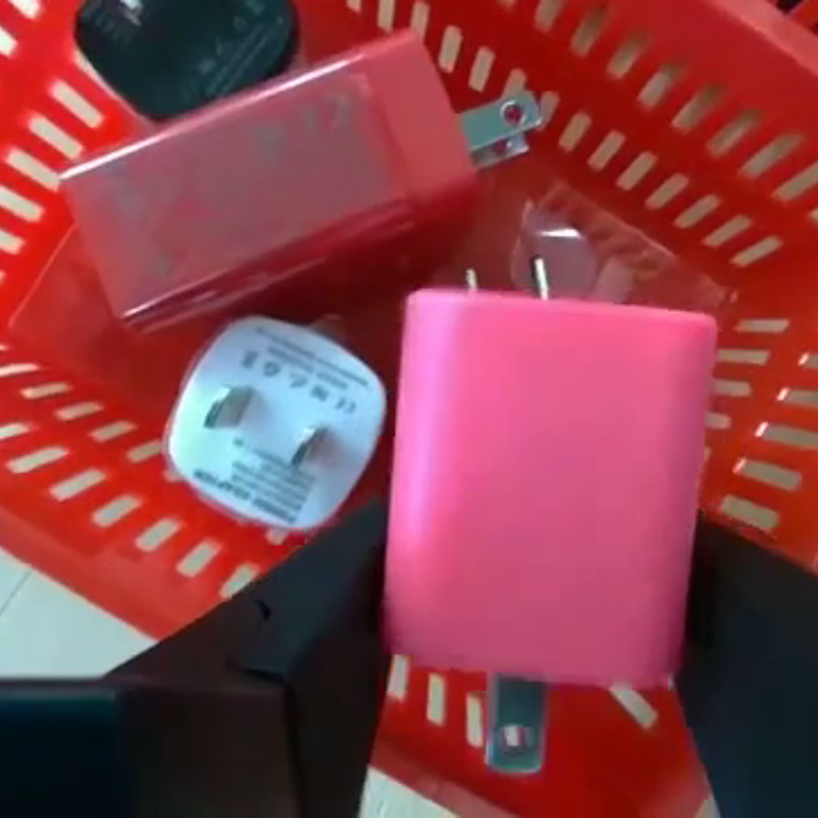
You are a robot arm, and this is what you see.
Looking at the red-pink charger block at <553, 387>, how wide is it?
a) 3.1 centimeters b) 5.7 centimeters
Answer: a) 3.1 centimeters
What's the camera's distance to the red-pink charger block at <553, 387>?
a) 3.8 centimeters b) 7.2 centimeters c) 2.0 centimeters d) 13.8 centimeters
Answer: b) 7.2 centimeters
